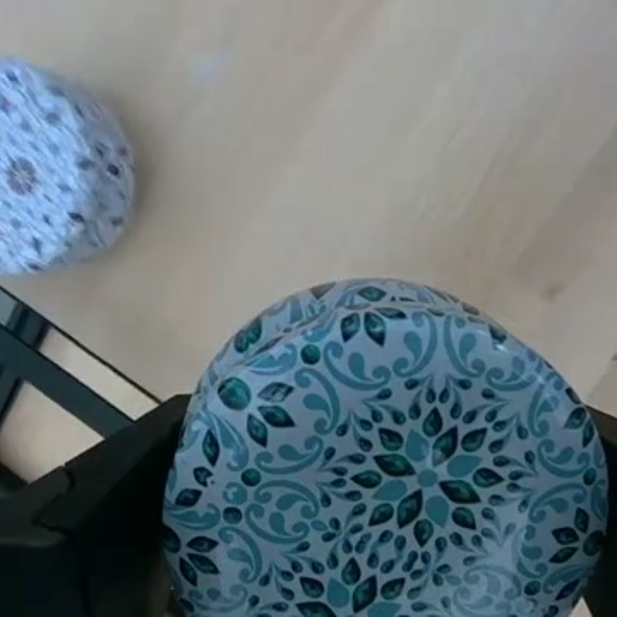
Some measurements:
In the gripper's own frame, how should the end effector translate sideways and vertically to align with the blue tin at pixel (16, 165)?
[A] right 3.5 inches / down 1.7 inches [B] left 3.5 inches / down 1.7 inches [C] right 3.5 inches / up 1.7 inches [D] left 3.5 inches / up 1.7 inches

D

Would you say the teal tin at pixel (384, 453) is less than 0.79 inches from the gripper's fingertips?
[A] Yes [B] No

B

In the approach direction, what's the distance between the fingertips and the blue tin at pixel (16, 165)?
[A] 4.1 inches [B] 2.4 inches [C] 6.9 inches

B

